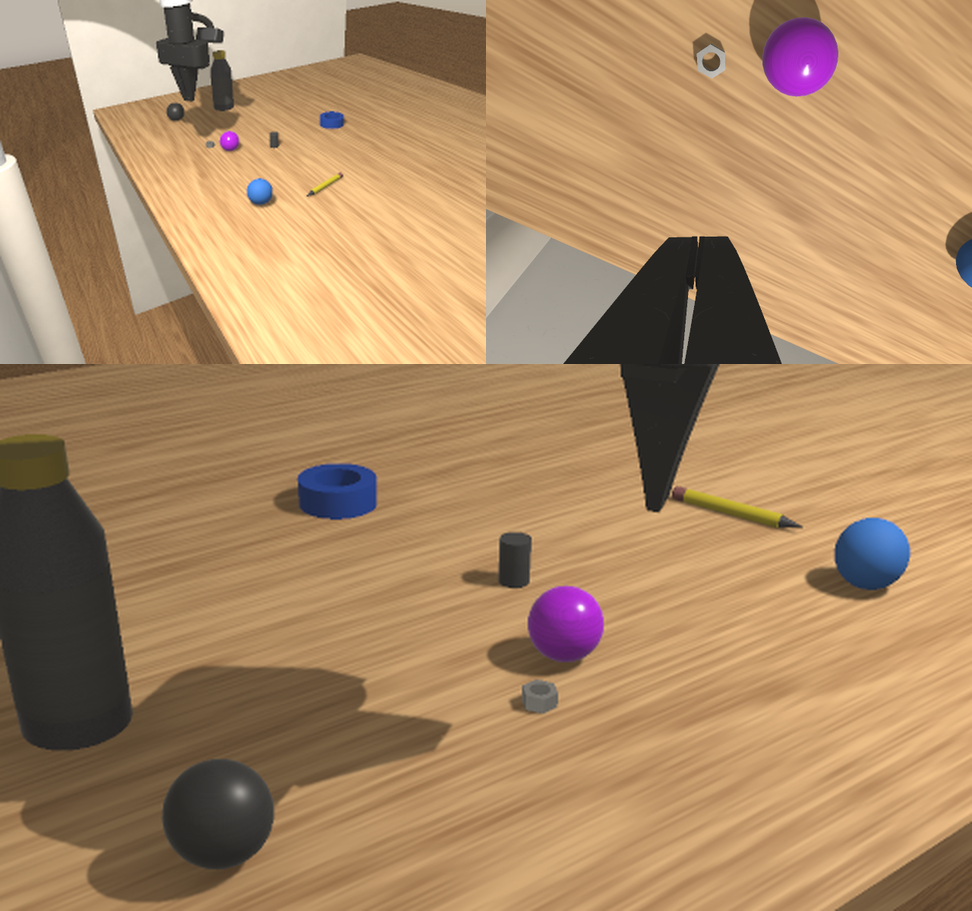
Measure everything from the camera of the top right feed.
the nut at 704,68 forward offset from fingertips along the approach axis:
10.7 cm
claw alignment to the ball at 800,56:
4.6 cm right, then 5.3 cm up
Vertical direction from the tool axis to the nut at 704,68 in wrist view:
up
depth at the ball at 800,56:
15.7 cm
